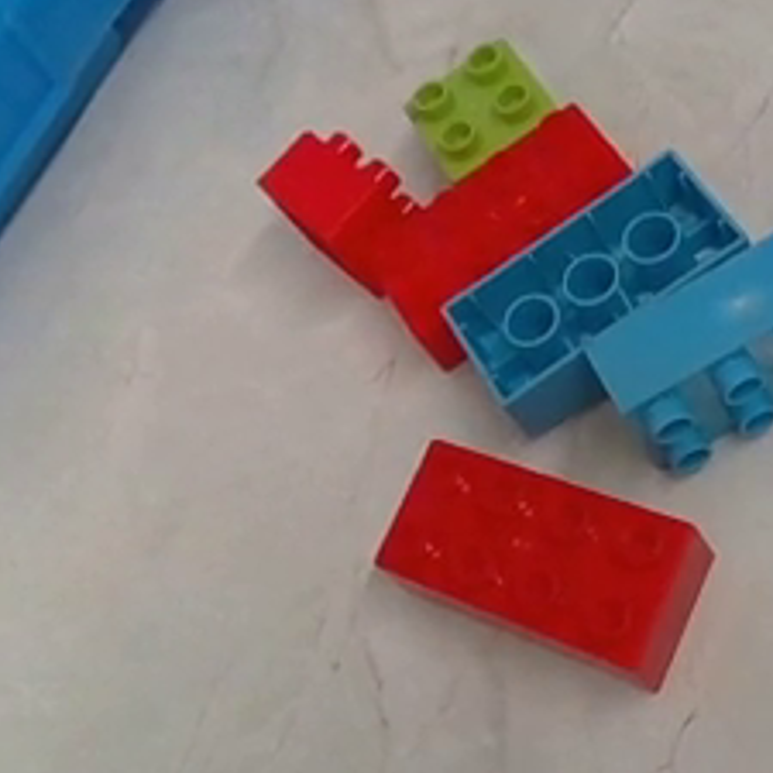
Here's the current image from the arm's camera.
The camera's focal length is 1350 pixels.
**If pixels are streamed from the bottom row upward, does the lime green brick located at (486, 104) arrive after the red lego located at (578, 568)?**
yes

**To blur out the red lego located at (578, 568) for privacy, which half of the image can stay sharp, left or right?**
left

